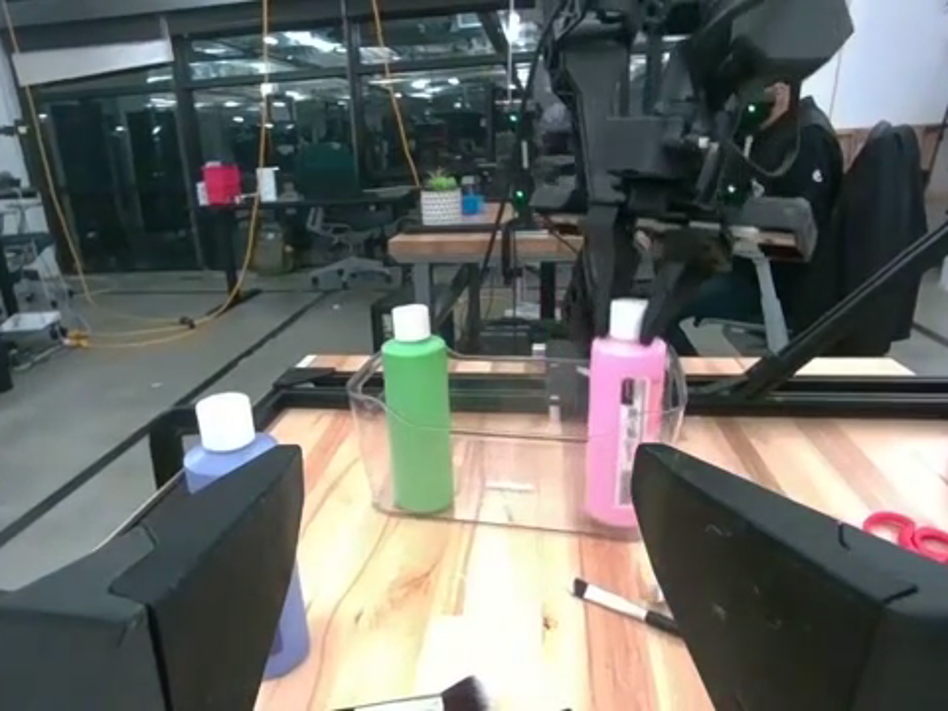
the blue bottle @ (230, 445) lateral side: Left
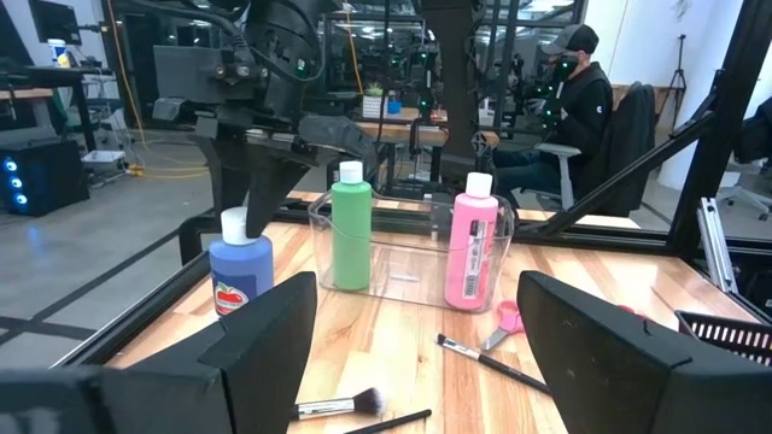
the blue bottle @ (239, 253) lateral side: Left
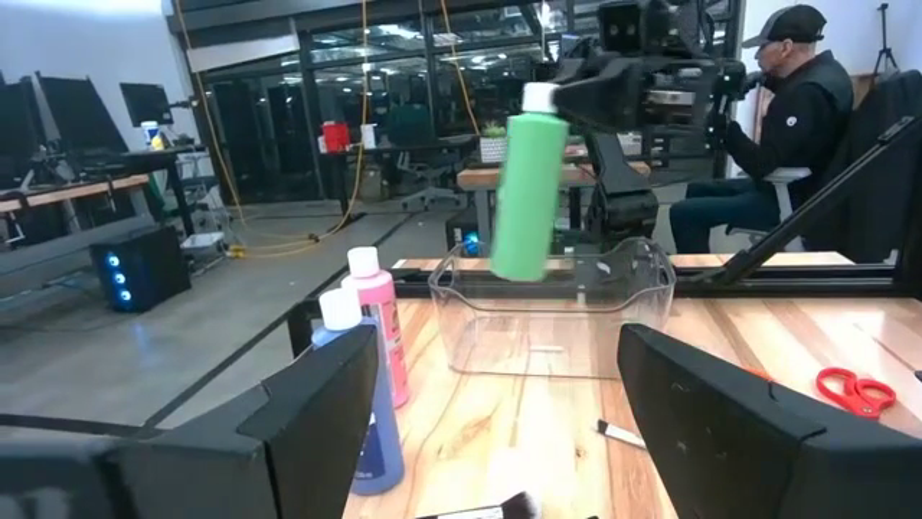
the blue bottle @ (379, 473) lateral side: Left
